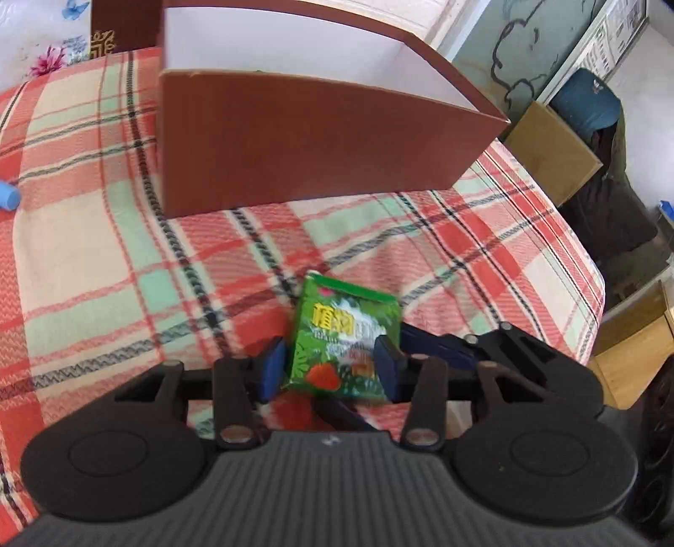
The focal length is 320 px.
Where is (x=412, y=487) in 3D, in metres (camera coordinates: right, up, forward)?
(0.015, -0.039, 0.046)

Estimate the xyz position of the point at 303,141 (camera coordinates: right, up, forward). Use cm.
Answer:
(-1.4, 7.4, 16.7)

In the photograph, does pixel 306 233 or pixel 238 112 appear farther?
pixel 306 233

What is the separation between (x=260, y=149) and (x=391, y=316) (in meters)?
0.118

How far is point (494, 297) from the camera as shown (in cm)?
23.0

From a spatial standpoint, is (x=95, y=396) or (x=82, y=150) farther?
(x=82, y=150)

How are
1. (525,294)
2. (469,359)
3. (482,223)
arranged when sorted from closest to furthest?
(469,359) → (525,294) → (482,223)

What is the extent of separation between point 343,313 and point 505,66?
42.00 inches

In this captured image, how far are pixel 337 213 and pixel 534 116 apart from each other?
1.192 m

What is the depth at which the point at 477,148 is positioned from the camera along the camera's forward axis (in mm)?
251

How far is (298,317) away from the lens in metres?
0.157

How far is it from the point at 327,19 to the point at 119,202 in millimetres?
262

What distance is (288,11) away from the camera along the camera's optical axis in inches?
8.74

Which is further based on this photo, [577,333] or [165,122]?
[577,333]

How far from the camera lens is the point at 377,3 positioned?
424 mm

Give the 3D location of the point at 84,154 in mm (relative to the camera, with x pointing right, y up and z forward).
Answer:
(-187, 90, 175)

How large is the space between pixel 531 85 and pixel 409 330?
1.355 metres

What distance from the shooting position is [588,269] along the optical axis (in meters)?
0.352

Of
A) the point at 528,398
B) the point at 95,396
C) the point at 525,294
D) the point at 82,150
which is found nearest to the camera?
the point at 528,398

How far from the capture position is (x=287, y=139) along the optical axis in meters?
0.161

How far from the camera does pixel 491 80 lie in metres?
0.783

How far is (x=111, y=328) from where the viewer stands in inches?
5.14

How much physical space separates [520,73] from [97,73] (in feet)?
4.057
